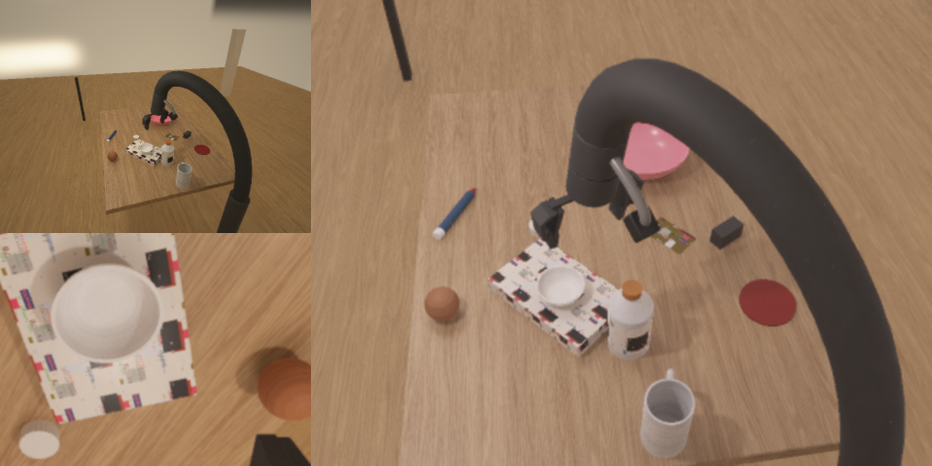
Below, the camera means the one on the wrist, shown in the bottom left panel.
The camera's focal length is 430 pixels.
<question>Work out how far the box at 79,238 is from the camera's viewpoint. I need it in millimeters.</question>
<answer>Estimated at 291 millimeters.</answer>
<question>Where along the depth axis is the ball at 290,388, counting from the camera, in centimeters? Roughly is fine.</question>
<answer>38 centimeters from the camera.</answer>
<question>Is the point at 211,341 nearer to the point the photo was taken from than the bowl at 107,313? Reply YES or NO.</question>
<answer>NO.</answer>
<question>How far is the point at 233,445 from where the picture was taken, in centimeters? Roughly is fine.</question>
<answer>The camera is 49 centimeters from the point at 233,445.</answer>
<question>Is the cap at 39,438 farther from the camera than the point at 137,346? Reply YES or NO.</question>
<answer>YES.</answer>
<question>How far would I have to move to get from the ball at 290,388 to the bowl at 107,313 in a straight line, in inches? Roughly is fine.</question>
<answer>About 7 inches.</answer>
